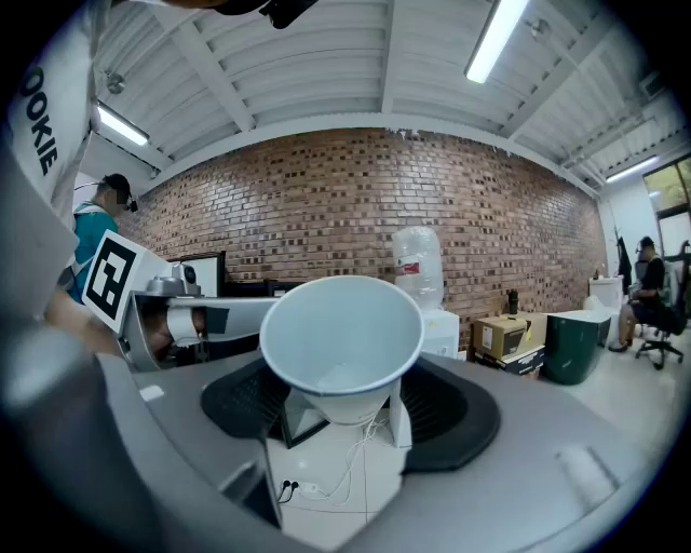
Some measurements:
Q1. What's the depth of the spot at (272, 175) in this frame? Tell me briefly.
A1. Close to 1.214 metres.

Q2. What's the depth of the spot at (197, 246) in this frame? Tell me briefly.
A2. Close to 1.223 metres.

Q3. What's the depth of the spot at (495, 242) in this frame? Tell me briefly.
A3. Close to 1.103 metres.

Q4. What's the depth of the spot at (459, 280) in this frame? Tell me briefly.
A4. Close to 1.105 metres.

Q5. What's the depth of the spot at (407, 287) in this frame? Tell me briefly.
A5. Close to 0.789 metres.

Q6. What's the depth of the spot at (213, 261) in this frame? Tell me briefly.
A6. Close to 0.843 metres.

Q7. Can you tell how far the spot at (414, 272) is from the camera? Tell me briefly.
A7. About 0.767 metres from the camera.

